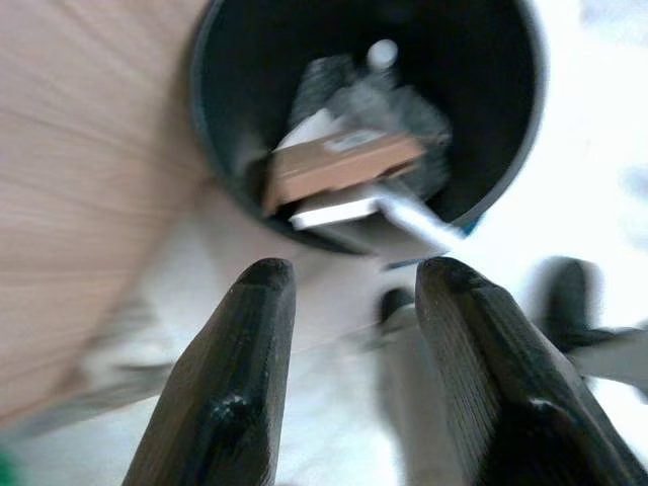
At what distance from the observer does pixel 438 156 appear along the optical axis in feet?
1.646

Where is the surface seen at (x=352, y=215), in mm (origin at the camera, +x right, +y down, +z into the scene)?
(19, -20, 299)

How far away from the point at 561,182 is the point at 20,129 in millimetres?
631

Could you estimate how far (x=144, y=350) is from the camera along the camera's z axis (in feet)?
2.066

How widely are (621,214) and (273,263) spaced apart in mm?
657

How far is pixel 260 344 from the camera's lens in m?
0.063

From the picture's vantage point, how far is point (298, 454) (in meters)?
0.596

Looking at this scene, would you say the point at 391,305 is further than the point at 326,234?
Yes

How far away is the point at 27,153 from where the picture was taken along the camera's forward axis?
283mm

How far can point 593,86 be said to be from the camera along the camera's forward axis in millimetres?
597

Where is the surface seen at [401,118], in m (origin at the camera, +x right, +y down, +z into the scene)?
(0.091, -0.151, 0.501)

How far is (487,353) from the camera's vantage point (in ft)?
0.204

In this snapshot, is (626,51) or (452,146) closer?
(452,146)

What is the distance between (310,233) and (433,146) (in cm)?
24.8

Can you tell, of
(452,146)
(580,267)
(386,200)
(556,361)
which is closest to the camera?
(556,361)

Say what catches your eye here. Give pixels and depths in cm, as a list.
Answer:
- brown cardboard box [340, 168]: 31.8 cm

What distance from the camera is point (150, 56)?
32.4 cm
